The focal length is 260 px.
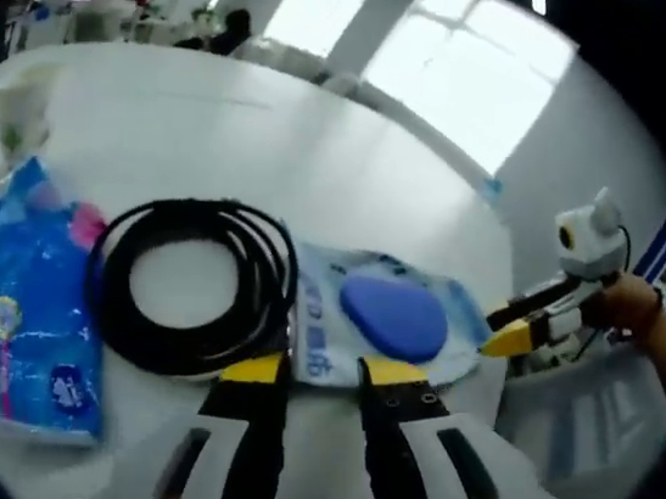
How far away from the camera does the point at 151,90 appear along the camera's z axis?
0.255m

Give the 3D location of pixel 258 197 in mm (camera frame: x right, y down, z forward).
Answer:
(-63, -44, 212)

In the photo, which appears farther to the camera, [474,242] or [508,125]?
[508,125]

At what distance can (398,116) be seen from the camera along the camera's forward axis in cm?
226.8

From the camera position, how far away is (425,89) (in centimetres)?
204.4

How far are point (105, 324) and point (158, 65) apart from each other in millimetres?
582

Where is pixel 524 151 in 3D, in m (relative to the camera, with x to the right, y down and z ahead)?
(1.632, -0.818, 1.633)

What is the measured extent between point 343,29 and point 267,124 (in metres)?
3.128

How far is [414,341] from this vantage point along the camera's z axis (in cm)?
17.1

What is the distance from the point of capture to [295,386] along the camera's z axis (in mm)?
118

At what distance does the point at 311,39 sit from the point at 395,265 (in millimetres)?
3720

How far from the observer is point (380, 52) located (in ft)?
7.048

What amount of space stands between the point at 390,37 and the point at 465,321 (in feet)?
9.760

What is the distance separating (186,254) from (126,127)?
0.595ft

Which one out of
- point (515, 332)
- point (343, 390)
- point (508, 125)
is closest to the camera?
point (343, 390)

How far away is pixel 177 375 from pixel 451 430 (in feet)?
0.345

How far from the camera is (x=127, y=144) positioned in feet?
0.537

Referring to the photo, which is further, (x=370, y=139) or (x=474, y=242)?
(x=370, y=139)

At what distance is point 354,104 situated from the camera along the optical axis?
4.111 feet

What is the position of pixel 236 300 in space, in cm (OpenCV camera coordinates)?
(-5.1, 2.7, 13.0)

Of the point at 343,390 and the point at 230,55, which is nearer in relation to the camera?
the point at 343,390

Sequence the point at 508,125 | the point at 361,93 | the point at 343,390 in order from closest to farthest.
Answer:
the point at 343,390 → the point at 508,125 → the point at 361,93

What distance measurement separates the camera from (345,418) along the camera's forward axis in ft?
0.386
